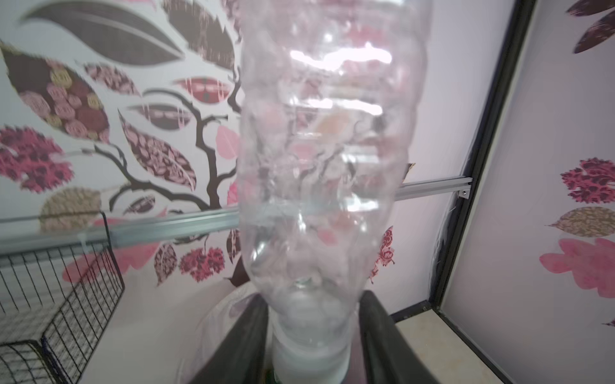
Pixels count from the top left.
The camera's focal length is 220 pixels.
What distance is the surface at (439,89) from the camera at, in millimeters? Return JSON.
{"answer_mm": 504}
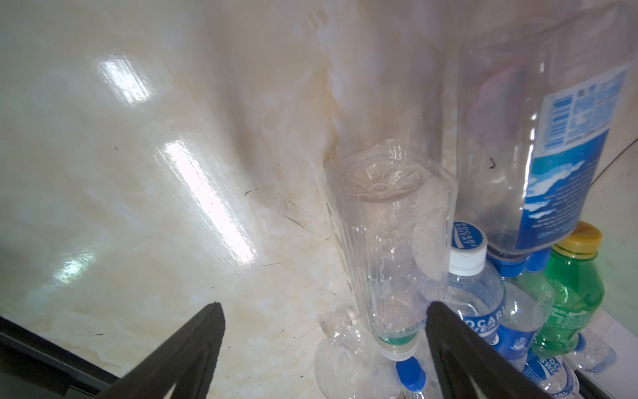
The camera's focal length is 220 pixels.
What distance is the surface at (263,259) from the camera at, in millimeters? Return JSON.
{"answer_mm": 162}
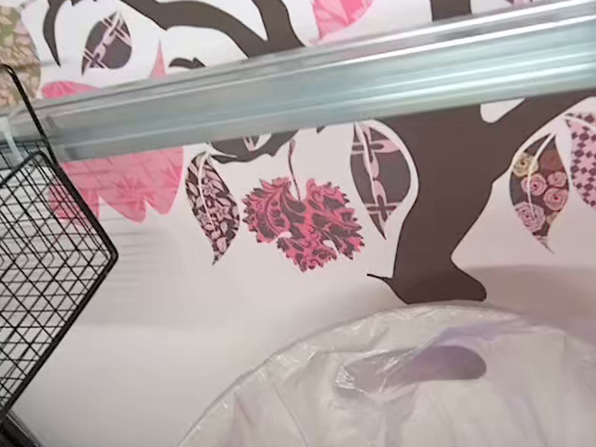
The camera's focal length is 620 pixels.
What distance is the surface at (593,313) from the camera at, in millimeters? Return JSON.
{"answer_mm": 394}
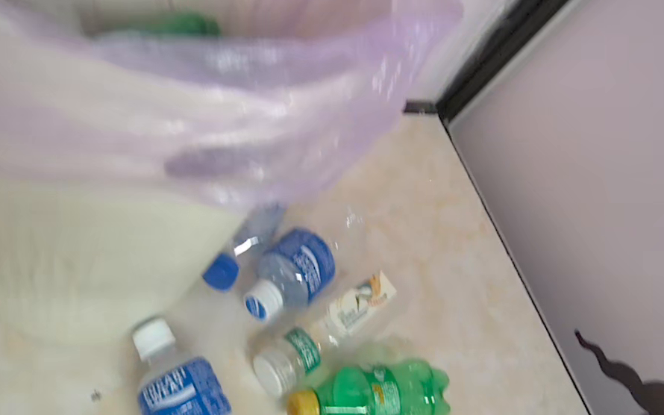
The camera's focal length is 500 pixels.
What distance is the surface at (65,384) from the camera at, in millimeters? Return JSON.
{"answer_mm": 357}
